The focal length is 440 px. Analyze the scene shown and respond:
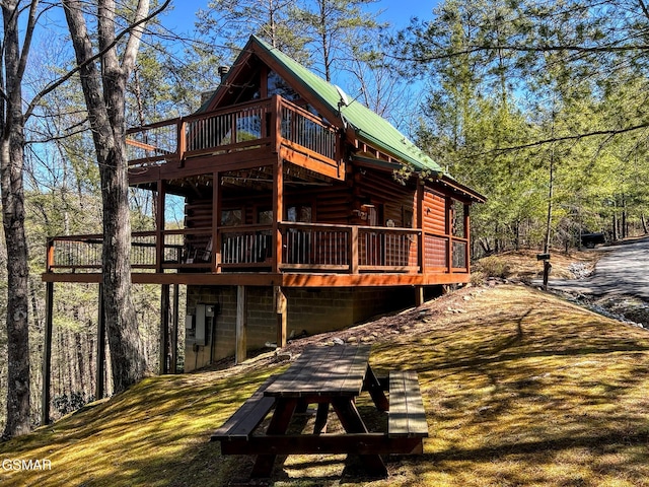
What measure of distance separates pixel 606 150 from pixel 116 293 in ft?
39.7

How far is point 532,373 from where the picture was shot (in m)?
5.35

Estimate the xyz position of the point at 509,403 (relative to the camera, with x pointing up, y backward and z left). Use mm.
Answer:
(-1646, -4539, -1907)

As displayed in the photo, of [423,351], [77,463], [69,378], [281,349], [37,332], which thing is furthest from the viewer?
[69,378]

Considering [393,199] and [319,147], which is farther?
[393,199]

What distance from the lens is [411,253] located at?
14305 mm

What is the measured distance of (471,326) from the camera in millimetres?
8656

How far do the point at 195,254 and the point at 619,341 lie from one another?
1124 cm

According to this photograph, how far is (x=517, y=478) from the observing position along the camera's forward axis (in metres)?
3.20

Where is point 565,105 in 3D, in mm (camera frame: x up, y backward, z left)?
(2312, -7359, -4024)

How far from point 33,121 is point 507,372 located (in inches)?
422

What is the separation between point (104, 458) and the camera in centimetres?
494

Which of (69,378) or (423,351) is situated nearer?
(423,351)

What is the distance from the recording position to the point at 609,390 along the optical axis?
457 centimetres

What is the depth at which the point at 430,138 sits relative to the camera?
9273mm

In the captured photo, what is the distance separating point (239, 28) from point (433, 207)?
13.2 metres

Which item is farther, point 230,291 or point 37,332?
point 37,332

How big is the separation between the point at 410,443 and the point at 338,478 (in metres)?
0.76

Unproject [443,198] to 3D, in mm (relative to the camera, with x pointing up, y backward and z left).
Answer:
(1717, -16766, -4535)

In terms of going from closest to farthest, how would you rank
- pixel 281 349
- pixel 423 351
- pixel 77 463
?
pixel 77 463 < pixel 423 351 < pixel 281 349

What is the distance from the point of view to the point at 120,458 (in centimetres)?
482

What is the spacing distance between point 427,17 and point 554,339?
18.4 ft

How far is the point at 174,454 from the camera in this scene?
15.0ft
